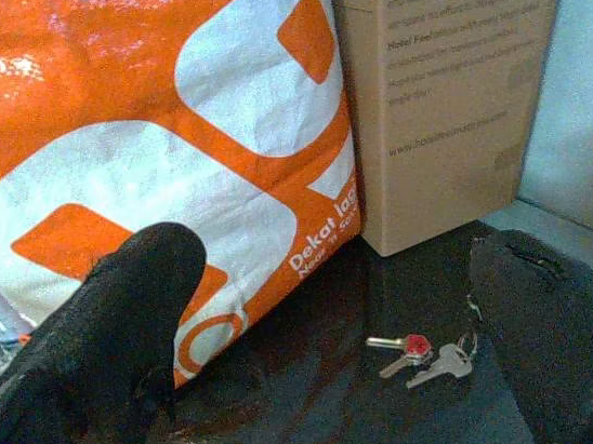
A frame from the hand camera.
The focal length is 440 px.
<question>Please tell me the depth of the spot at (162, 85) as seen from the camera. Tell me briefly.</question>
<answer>It's about 9.6 inches away.</answer>
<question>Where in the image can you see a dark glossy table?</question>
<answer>(306, 432)</answer>
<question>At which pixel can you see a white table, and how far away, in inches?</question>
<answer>I don't see the white table anywhere in the frame.</answer>
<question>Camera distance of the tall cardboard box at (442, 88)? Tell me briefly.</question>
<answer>Its depth is about 13.9 inches.</answer>
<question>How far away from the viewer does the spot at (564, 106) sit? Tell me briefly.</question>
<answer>Approximately 16.8 inches.</answer>
